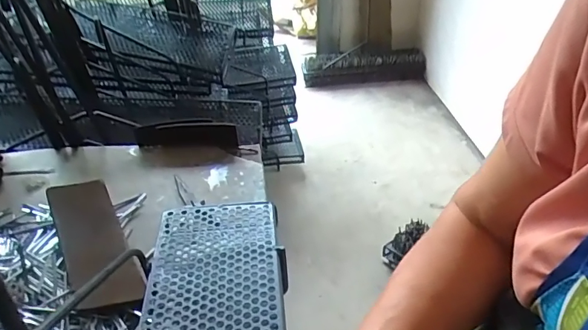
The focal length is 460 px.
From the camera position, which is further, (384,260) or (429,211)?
(429,211)

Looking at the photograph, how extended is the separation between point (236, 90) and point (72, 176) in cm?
70.9

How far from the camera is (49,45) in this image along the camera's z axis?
982 mm

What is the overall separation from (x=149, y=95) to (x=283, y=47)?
1.615 feet

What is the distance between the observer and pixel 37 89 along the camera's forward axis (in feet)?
2.511

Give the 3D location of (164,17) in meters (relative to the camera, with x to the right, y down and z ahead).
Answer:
(-0.302, -0.343, 1.069)

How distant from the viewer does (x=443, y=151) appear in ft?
5.923

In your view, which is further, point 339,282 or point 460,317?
point 339,282

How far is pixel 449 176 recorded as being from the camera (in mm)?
1598

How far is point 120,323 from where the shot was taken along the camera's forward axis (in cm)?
54.5

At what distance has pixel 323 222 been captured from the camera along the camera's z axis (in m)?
1.461

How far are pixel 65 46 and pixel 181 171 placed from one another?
0.450 metres

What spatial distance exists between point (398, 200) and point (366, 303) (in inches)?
17.50

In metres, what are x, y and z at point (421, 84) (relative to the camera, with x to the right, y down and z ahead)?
(0.634, -0.397, 2.275)

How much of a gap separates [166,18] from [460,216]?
0.902 metres

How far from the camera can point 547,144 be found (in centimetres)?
26.9

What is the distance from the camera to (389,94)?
2.184m

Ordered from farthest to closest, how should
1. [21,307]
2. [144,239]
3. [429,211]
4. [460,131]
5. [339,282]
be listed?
[460,131] → [429,211] → [339,282] → [144,239] → [21,307]

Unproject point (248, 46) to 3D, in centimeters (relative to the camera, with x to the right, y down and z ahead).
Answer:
(-14.4, -37.9, 146.8)

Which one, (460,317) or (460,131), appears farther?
(460,131)

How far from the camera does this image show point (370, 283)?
4.138ft

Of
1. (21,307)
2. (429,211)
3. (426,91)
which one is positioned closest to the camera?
(21,307)

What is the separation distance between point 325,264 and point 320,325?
20.7cm
